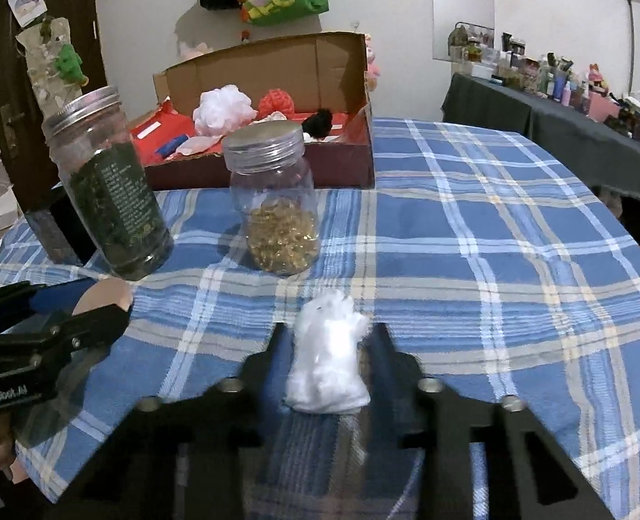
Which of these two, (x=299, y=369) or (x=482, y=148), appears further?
(x=482, y=148)

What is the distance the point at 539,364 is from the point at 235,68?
0.524m

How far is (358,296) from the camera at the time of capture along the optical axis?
134 millimetres

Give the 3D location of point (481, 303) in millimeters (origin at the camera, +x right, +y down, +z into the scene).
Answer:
(81, 22, 124)

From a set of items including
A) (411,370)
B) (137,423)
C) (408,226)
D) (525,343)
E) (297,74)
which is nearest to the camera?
(137,423)

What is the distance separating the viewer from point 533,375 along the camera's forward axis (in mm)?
93

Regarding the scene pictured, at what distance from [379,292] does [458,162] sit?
21.3cm

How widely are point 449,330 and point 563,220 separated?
0.172 m

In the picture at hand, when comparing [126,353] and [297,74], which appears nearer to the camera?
[126,353]

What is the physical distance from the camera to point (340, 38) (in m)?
0.328

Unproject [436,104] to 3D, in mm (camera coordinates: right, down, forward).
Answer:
(532, -718, 1075)

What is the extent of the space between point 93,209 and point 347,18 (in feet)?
4.123

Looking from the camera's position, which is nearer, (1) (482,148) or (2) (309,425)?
(2) (309,425)

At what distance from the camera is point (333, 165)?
21.2 cm

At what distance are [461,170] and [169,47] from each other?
1.523 m

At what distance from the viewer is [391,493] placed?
71mm

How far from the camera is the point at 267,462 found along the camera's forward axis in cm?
8.4

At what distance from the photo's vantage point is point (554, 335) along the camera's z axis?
104 millimetres

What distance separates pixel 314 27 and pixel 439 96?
63.8 centimetres

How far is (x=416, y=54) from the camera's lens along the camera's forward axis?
0.928 meters

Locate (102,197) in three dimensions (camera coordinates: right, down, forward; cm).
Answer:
(-13.1, -3.7, 12.9)

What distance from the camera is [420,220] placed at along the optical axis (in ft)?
0.617

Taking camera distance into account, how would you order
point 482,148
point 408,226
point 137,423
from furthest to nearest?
point 482,148 > point 408,226 > point 137,423
